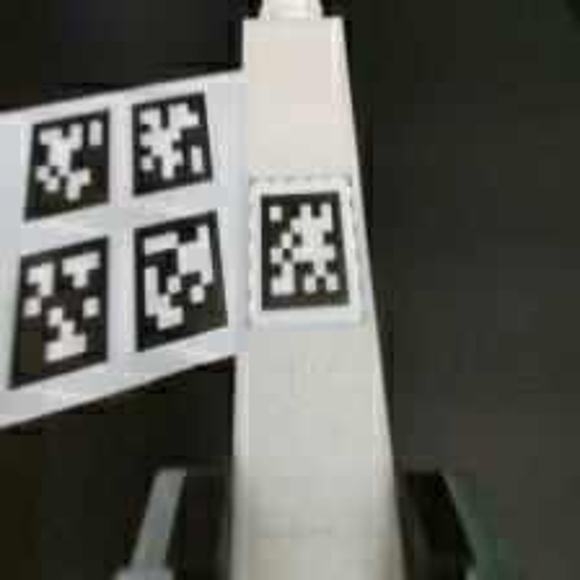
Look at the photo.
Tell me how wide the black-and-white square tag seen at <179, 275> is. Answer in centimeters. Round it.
about 5 cm
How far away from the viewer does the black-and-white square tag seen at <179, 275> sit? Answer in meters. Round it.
about 0.23 m
